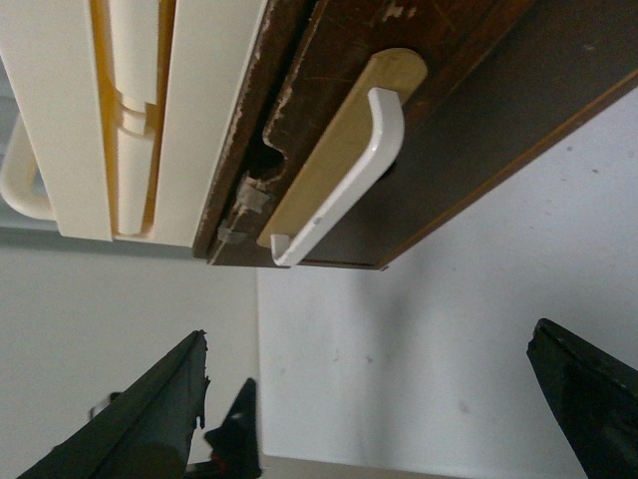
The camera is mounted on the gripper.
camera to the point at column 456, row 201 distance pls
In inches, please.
12.9
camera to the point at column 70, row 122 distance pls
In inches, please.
8.2
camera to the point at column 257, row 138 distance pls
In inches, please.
9.0
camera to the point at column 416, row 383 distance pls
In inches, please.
15.4
